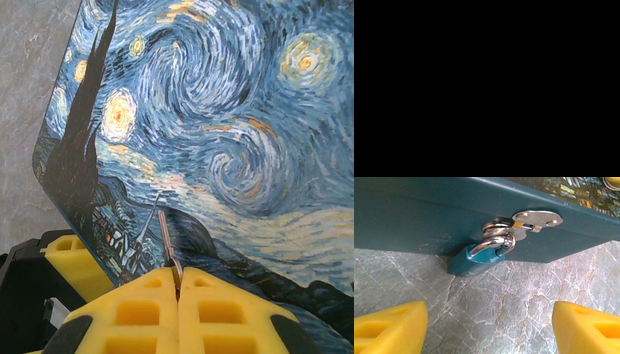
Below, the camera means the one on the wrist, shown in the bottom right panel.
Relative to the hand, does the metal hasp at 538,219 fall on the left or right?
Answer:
right
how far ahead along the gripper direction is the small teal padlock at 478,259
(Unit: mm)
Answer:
about 15 millimetres
